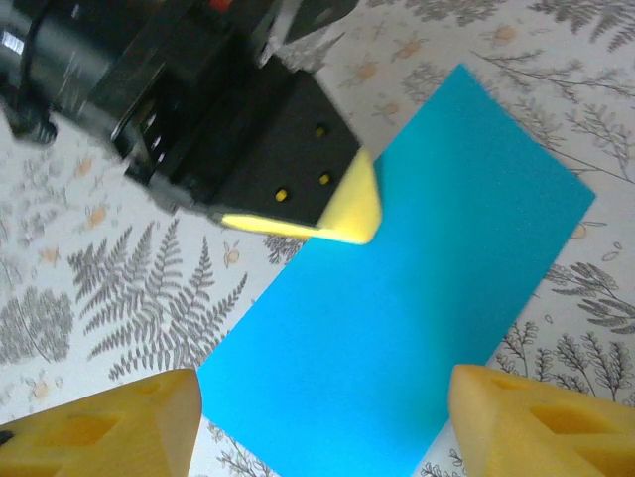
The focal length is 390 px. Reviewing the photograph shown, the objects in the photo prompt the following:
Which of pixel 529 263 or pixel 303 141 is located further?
pixel 529 263

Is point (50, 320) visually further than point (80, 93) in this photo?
Yes

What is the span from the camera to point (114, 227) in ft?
0.917

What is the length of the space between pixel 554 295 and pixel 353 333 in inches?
3.96

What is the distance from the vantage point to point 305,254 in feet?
0.538

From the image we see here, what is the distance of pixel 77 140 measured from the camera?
1.108 feet

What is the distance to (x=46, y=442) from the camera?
2.45 inches

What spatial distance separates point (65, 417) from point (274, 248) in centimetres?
17.0

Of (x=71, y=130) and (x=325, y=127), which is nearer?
(x=325, y=127)

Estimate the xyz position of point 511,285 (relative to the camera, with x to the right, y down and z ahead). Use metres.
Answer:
(0.090, 0.022, 0.182)

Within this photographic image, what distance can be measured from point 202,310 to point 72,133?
0.770 ft

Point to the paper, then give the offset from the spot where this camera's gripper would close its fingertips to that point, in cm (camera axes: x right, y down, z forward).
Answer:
(417, 288), offset (4.1, -1.3, 7.7)

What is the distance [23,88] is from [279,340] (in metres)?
0.122

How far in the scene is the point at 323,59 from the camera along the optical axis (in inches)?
11.71

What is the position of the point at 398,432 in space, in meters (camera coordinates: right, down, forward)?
(0.032, 0.080, 0.158)

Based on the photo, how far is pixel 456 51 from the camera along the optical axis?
26.5 centimetres

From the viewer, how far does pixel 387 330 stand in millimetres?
164

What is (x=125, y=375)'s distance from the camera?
225mm
